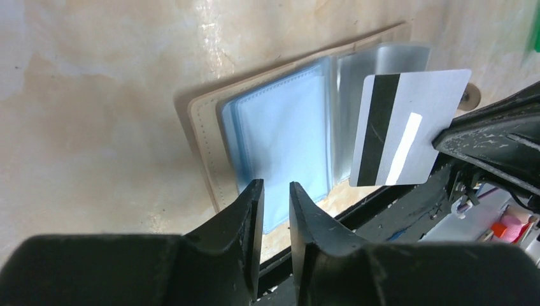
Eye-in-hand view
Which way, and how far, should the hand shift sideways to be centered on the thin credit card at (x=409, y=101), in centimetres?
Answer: right: 7.4 cm
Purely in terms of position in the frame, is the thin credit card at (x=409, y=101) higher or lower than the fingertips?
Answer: higher
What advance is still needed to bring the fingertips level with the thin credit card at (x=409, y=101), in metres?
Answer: ~0.037 m
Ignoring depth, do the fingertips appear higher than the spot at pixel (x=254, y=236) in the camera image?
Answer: yes
